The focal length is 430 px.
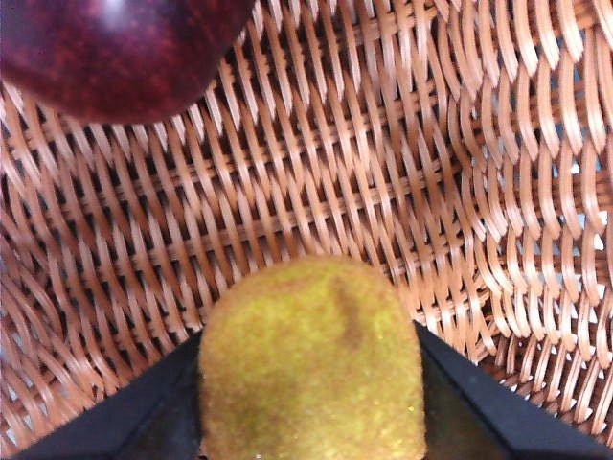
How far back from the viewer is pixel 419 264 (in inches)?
5.66

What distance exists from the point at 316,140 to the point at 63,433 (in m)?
0.095

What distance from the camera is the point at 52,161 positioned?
0.412 feet

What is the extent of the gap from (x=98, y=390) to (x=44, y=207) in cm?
5.9

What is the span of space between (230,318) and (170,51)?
54 millimetres

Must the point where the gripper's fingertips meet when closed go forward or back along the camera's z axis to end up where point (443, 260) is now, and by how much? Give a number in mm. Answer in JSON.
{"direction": "forward", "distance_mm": 20}

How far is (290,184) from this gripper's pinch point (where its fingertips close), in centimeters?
4.6

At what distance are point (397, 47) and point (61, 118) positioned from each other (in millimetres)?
99

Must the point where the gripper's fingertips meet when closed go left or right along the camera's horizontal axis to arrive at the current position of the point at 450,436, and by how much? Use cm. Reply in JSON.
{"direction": "right", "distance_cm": 2.7}

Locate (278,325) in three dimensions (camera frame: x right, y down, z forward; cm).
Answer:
(-0.7, 1.9, 8.7)

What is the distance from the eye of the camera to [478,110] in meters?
0.123

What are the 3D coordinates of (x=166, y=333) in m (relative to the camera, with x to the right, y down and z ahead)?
(-0.047, 0.033, 0.140)

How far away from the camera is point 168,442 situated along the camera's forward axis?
0.087 metres

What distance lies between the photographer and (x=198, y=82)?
9.5 cm

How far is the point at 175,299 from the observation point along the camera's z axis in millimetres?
138

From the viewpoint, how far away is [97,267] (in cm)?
13.4

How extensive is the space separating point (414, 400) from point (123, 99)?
0.276 feet

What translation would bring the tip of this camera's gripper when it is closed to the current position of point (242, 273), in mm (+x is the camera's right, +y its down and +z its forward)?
(-23, -16, 14)

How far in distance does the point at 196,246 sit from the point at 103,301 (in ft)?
0.110

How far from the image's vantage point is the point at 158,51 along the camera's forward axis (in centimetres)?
8.2

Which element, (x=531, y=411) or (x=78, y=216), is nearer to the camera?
(x=531, y=411)

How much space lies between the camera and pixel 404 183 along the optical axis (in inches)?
5.41

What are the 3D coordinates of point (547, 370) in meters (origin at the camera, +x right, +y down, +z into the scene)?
(0.071, 0.043, 0.133)

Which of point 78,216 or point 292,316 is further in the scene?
point 78,216

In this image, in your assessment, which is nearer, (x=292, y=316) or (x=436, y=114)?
(x=292, y=316)
